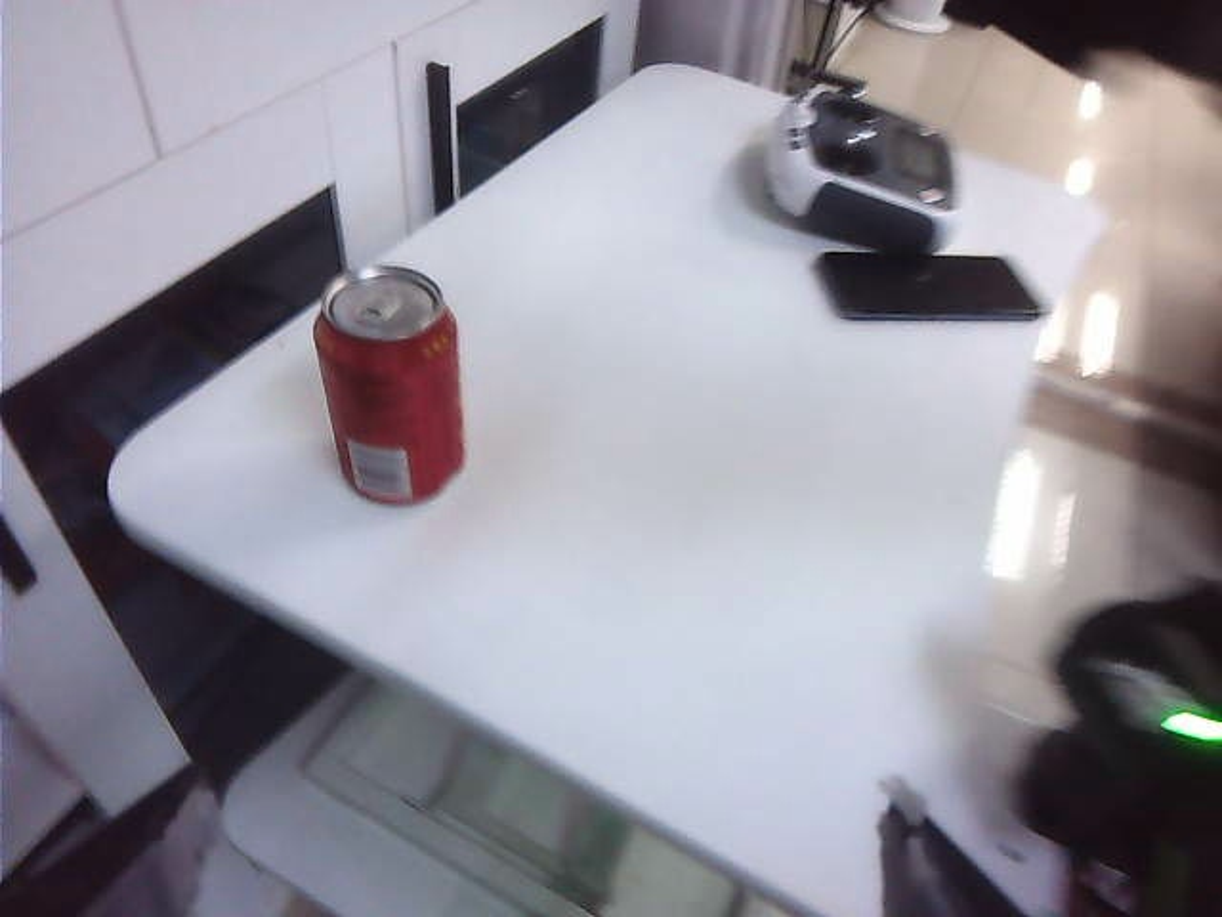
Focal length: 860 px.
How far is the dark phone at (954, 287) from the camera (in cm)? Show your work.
True span ≈ 15.5 cm
Edge pixels: (823, 286), (1027, 288)
Apparent span = √((1027 - 823)² + (288 - 286)²) = 204 px
Depth = focal length · true span / apparent span = 860 · 15.5 / 204 = 65.3 cm
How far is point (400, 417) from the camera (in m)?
0.406
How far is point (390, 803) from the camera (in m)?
0.730
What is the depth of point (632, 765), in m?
0.374
